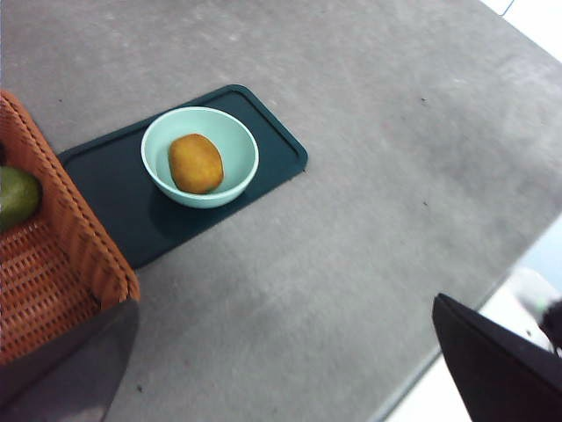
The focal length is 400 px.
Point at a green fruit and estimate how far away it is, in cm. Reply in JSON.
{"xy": [20, 188], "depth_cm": 36.2}
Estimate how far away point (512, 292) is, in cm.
48.1
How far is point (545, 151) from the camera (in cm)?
62.8
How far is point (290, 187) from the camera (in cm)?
49.5
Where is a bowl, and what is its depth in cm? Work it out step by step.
Position in the image: (231, 136)
Edges: (161, 116), (239, 194)
Span in the image = sqrt((239 - 161)**2 + (194 - 116)**2) = 110 px
Actual span ~ 12.4 cm
Depth = focal length * actual span / span in the image = 400 * 12.4 / 110 = 45.1 cm
